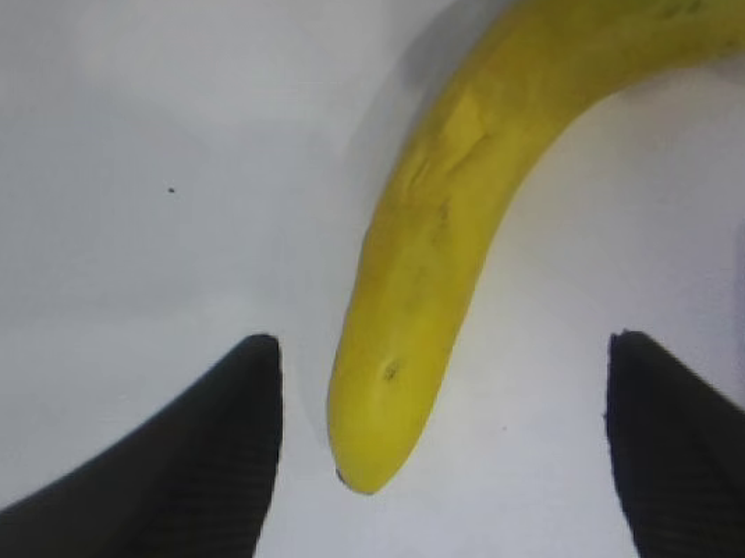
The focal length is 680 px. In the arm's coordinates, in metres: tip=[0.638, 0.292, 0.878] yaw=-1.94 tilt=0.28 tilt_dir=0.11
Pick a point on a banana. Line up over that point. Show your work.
Banana: pixel (670, 2)
Spot straight below the gripper: (473, 286)
Offset right in the picture ≈ 0.048 m
Offset up in the picture ≈ 0.075 m
Picture right, in the arm's axes = (cos(yaw), sin(yaw)) = (cos(-1.94), sin(-1.94)) = (-0.361, -0.933)
Picture up, in the arm's axes = (-sin(yaw), cos(yaw)) = (0.933, -0.361)
Move = offset right × picture right + offset up × picture up = 0.048 × (-0.361, -0.933) + 0.075 × (0.933, -0.361) = (0.053, -0.072) m
Goal = tip + move = (0.638, 0.292) + (0.053, -0.072) = (0.691, 0.220) m
Length of the move = √(0.053² + (-0.072)²) = 0.089 m
Lined up before moving (within 0.02 m)? 0.089 ≥ 0.02, so no
